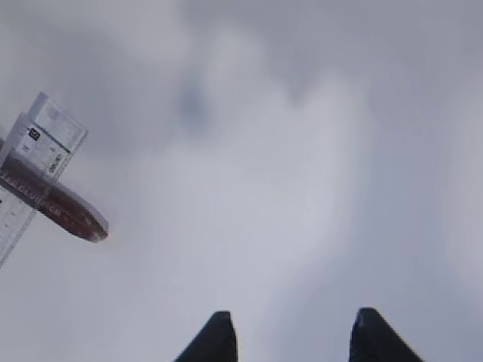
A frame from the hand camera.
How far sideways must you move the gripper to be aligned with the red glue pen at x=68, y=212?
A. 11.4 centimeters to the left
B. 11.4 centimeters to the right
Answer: A.
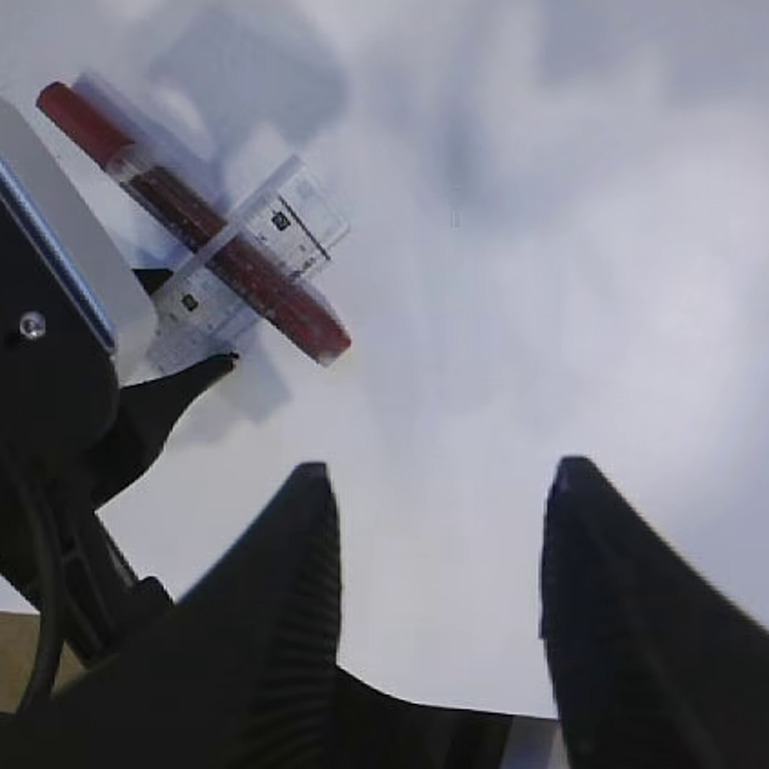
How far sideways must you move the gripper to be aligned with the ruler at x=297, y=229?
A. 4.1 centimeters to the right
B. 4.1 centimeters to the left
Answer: B.
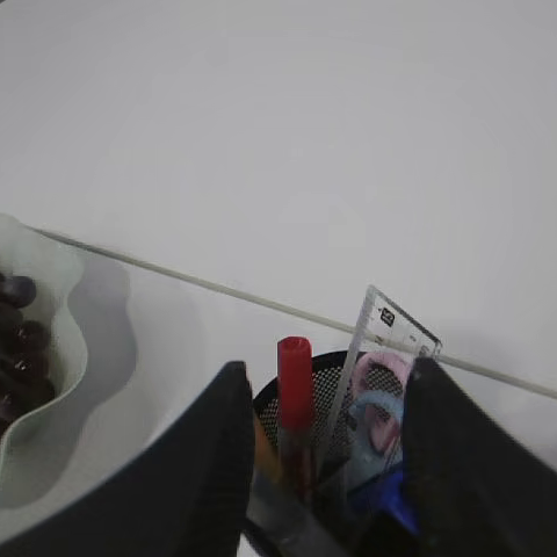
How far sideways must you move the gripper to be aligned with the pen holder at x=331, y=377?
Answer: 0.3 centimeters to the right
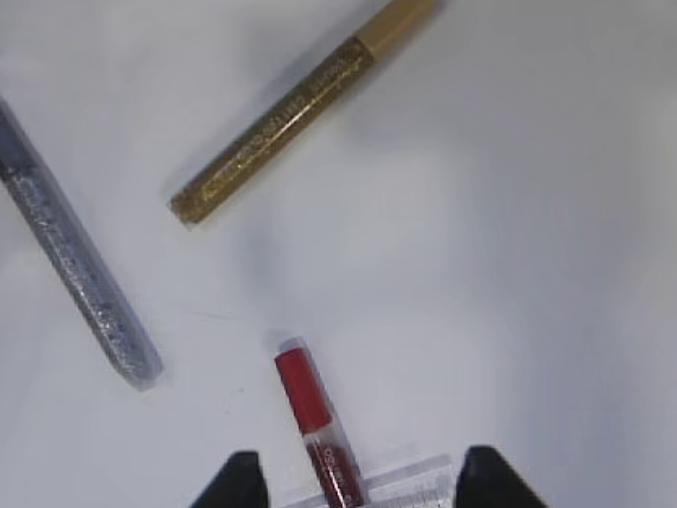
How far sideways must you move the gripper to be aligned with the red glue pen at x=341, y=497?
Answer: 0.3 centimeters to the left
